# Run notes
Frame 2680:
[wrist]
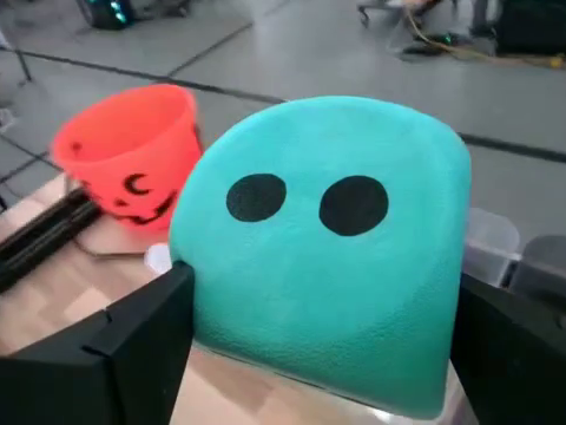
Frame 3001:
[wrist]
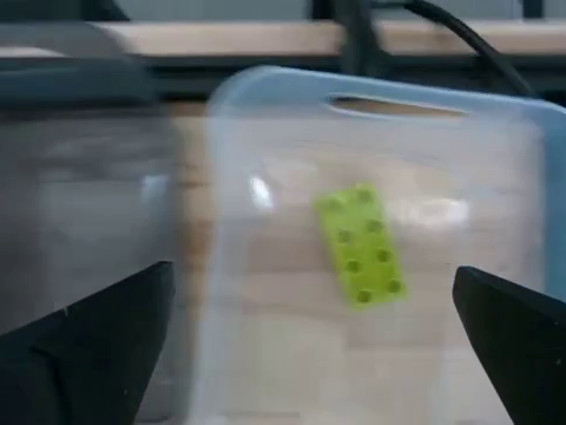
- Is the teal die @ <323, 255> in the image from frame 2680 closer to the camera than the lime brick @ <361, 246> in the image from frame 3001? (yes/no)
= Yes.
